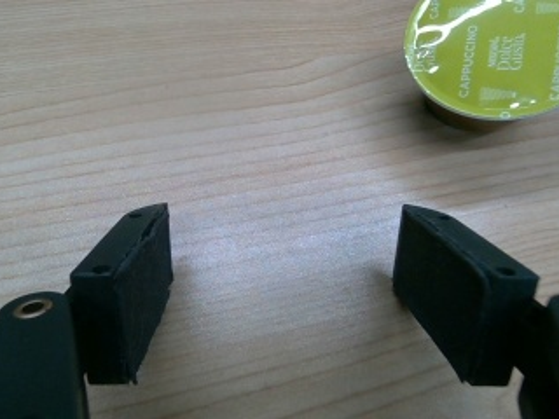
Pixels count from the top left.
1. How much distance separates the camera from the capsule at 512,58 (cm)?
11.6 cm
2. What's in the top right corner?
A green-lidded coffee capsule
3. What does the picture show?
A robot gripper's two black fingers are open over a light wood-grain surface, with a green-topped cappuccino capsule near the upper right edge.
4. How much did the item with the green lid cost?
Can't tell from the photo
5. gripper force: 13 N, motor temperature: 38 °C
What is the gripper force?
The gripper force reads 13 N.
6. The point at 191,236 is how far from the camera (cm)?
11.4 cm
